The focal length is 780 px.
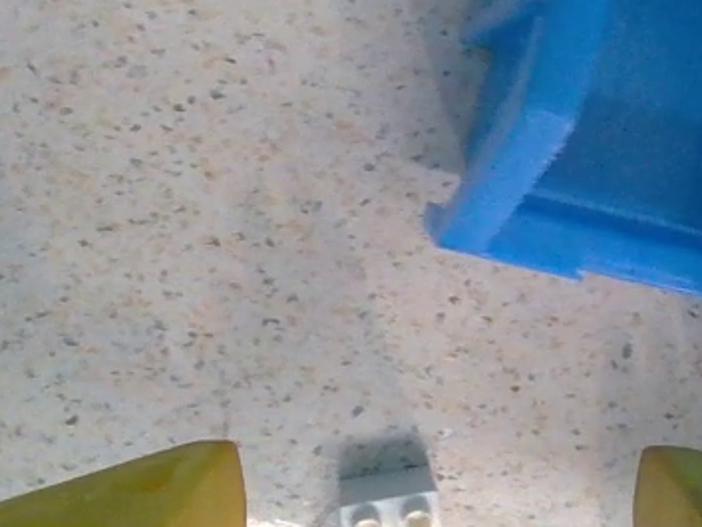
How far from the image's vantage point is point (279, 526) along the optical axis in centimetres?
27.2

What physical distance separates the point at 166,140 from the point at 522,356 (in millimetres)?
137

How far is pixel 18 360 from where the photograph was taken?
0.851 ft

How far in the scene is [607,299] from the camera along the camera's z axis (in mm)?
261

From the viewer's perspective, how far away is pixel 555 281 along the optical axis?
260 mm

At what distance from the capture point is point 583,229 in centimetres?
19.9

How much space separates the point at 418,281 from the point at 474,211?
0.083m

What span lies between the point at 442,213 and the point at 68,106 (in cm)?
12.4

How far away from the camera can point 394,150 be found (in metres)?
0.250

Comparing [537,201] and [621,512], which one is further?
[621,512]

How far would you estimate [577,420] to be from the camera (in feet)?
0.882

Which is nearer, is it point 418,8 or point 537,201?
point 537,201

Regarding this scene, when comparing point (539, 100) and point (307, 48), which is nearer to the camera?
point (539, 100)

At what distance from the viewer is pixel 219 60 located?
244mm

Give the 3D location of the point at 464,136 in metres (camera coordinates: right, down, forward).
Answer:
(0.037, -0.042, 0.250)

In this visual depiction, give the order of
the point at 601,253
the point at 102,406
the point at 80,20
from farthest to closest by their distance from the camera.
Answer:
the point at 102,406
the point at 80,20
the point at 601,253

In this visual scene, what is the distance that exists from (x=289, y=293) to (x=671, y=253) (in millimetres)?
120

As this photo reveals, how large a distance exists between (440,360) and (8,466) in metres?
0.144

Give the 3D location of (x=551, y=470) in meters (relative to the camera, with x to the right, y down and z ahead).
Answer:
(0.071, 0.072, 0.272)

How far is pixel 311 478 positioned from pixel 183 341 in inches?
2.49

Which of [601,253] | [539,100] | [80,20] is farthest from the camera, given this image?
[80,20]

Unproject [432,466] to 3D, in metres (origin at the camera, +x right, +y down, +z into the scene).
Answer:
(0.029, 0.069, 0.270)

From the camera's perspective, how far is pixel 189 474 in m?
0.083
